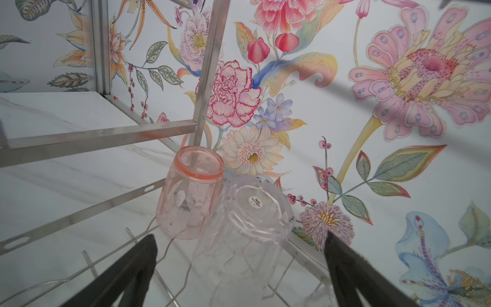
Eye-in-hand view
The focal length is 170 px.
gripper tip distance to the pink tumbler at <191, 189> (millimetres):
94
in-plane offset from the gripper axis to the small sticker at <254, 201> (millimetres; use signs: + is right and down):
16, 22
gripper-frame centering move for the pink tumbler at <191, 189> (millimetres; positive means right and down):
-46, 28
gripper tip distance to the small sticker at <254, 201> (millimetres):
59
